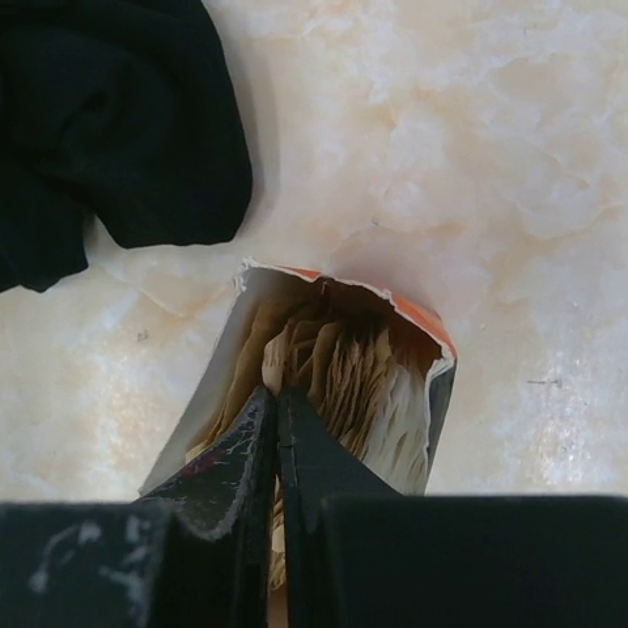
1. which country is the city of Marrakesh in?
Marrakesh is in Morocco.
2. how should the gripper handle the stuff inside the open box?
Pinch the thin papery sheets gently and pull slowly so they don't tear or drag the rest out.
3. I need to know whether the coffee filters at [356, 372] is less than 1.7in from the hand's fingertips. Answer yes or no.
Yes.
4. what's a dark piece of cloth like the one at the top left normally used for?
Dark cloth like that is normally used as clothing or for covering or wiping things.
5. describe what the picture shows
Dark gripper jaws reach into an open cardboard box packed with thin brown and whitish papery sheets, on a marbled cream surface with a black cloth at the top left.
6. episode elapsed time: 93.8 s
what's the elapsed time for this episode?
The elapsed time is 93.8 s.
